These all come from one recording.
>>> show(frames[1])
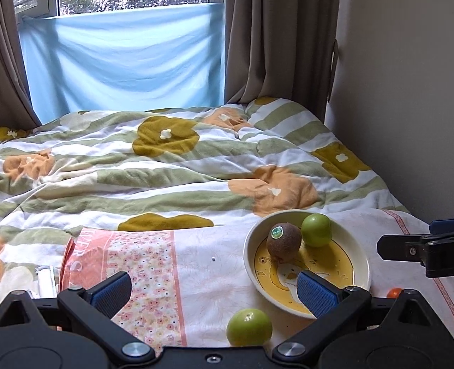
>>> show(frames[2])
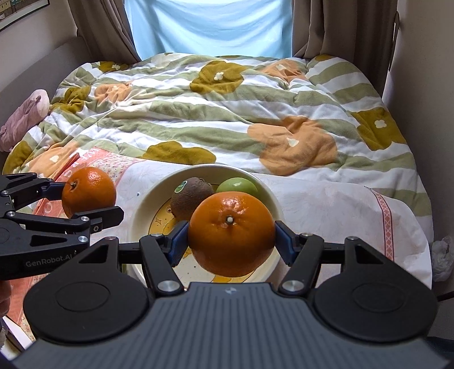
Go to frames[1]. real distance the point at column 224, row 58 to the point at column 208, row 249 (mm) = 1161
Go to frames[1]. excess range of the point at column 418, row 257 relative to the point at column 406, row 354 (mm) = 85
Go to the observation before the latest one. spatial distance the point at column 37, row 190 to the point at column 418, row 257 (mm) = 965
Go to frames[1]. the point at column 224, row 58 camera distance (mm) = 1270
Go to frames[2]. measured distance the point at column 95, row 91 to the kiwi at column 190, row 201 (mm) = 1045
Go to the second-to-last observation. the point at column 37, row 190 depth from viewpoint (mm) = 724
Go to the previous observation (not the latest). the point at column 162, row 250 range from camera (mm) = 385
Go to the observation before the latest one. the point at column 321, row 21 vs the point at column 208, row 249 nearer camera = point at column 208, row 249
